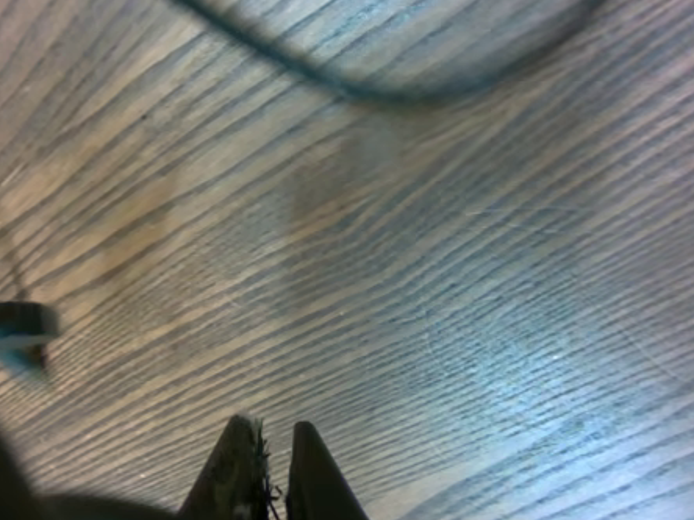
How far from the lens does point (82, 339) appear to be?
17.7 cm

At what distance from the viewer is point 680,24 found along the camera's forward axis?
0.128 m

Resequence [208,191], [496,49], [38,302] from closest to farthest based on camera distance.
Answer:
[496,49], [208,191], [38,302]

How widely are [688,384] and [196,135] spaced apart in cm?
16.0

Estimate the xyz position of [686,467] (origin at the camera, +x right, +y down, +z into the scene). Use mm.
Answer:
(102, 63, 165)

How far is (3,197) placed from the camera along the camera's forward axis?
162mm

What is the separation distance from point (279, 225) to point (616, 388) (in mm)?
111

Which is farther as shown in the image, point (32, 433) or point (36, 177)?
point (32, 433)

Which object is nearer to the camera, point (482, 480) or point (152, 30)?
point (152, 30)

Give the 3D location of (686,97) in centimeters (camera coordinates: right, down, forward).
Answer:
(8.2, -4.0, 13.3)

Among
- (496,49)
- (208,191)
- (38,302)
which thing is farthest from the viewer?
(38,302)

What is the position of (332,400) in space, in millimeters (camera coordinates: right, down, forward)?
(-6, 48, 173)

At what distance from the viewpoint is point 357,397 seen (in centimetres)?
17.1

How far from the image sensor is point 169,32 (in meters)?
0.140

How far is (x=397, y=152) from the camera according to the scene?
144mm

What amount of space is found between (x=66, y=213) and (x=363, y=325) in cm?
10.6

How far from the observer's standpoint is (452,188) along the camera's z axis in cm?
14.6

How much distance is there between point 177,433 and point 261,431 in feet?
0.111

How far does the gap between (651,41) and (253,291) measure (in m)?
0.124

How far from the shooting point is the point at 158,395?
0.594ft

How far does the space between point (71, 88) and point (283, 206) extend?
0.249ft

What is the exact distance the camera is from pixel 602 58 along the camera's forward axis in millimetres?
132

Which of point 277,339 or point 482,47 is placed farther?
point 277,339
